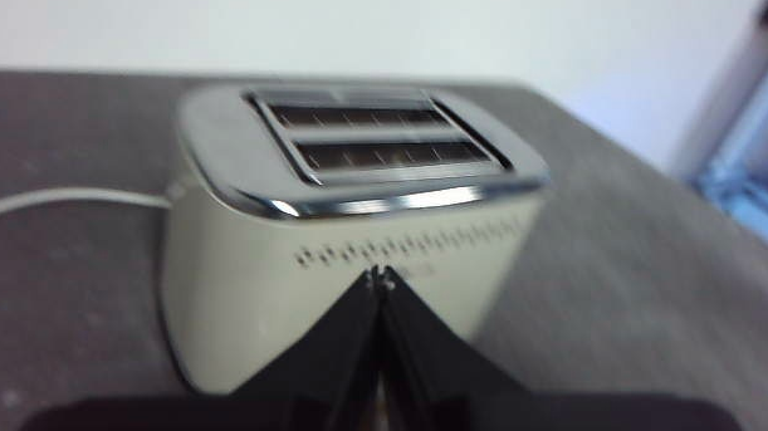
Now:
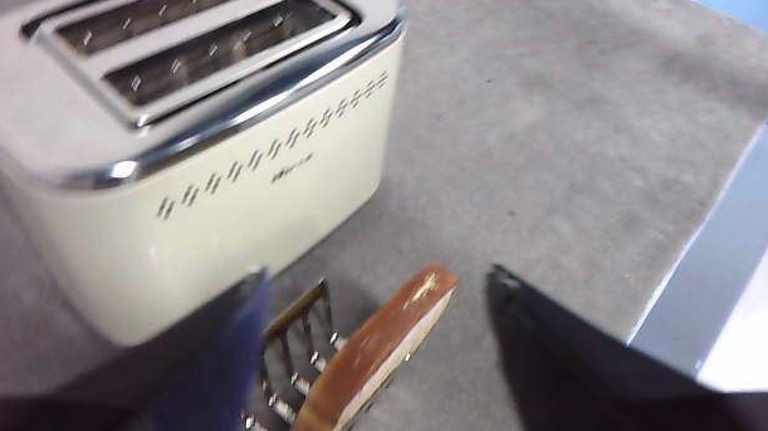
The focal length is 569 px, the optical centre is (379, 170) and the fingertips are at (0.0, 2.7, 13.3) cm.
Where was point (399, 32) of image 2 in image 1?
[540, 193]
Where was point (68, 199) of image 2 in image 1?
[235, 216]
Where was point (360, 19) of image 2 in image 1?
[509, 169]
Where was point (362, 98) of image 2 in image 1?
[491, 237]
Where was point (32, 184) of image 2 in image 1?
[211, 196]
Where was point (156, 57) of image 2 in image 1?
[334, 146]
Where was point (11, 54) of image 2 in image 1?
[232, 108]
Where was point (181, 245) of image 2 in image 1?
[299, 297]
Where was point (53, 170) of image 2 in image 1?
[235, 189]
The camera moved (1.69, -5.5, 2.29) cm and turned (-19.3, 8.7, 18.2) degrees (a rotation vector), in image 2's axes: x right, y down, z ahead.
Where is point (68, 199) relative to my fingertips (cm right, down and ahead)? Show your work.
Match in image 1: (235, 216)
Lens distortion: small
Without the rotation = (235, 216) rotated by (19.3, -8.7, -18.2) degrees = (128, 83)
Shift in y = 83 − 199 = -116 px
Pixels from centre = 83 − 170 = -87 px
Depth = (focal length × move down − pixels from centre × move ahead) ÷ shift = (569 × (-5.5) − (-87) × 2.29) ÷ (-116) = (-3129.5 − (-199.23)) ÷ (-116) = -2930.27 ÷ (-116) = 25.3 cm
Right of the camera = (x − centre x) × depth ÷ focal length = (68 − 379) × 25.3 ÷ 569 = -13.8 cm
Down from the camera = (y − centre y) × depth ÷ focal length = (199 − 170) × 25.3 ÷ 569 = 1.3 cm
From the fingertips = (right, down, depth) − fingertips = (-13.8, 1.3, 25.3) − (0.0, 2.7, 13.3) = (-13.8, -1.4, 12.0) cm
Would the fingertips close on that exact spot? no
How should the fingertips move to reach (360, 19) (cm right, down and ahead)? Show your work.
Match in image 1: (509, 169)
Lens distortion: small
Without the rotation = (509, 169) rotated by (19.3, -8.7, -18.2) degrees = (388, -55)
Shift in y = -55 − 19 = -74 px
Pixels from centre = -55 − 170 = -225 px
Depth = (focal length × move down − pixels from centre × move ahead) ÷ shift = (569 × (-5.5) − (-225) × 2.29) ÷ (-74) = (-3129.5 − (-515.25)) ÷ (-74) = -2614.25 ÷ (-74) = 35.3 cm
Right of the camera = (x − centre x) × depth ÷ focal length = (360 − 379) × 35.3 ÷ 569 = -1.2 cm
Down from the camera = (y − centre y) × depth ÷ focal length = (19 − 170) × 35.3 ÷ 569 = -9.4 cm
From the fingertips = (right, down, depth) − fingertips = (-1.2, -9.4, 35.3) − (0.0, 2.7, 13.3) = (-1.2, -12.1, 22.0) cm
Would the fingertips close on that exact spot? no
